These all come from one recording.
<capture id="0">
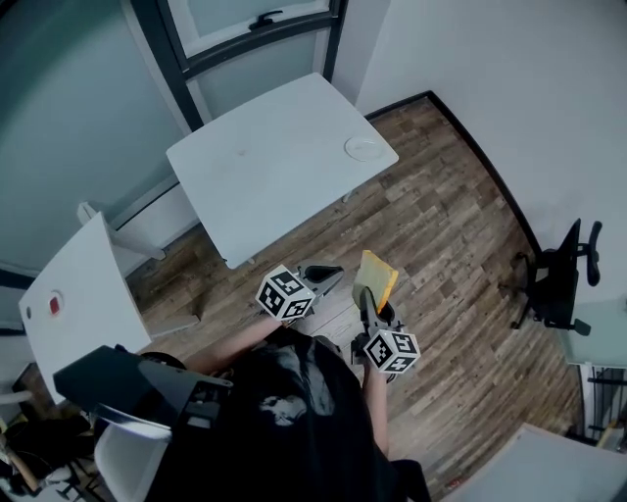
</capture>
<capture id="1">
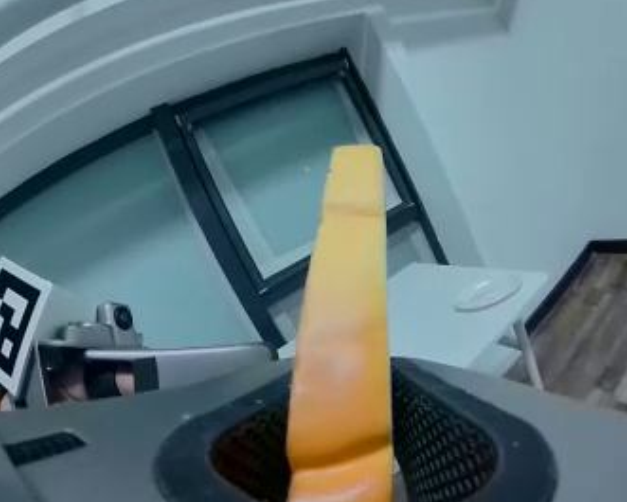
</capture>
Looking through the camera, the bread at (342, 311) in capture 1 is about 8 centimetres away.
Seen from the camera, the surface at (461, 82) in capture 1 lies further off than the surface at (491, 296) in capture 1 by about 53 centimetres.
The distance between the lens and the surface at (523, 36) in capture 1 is 112 centimetres.
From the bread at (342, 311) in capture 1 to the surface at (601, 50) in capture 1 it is 186 centimetres.
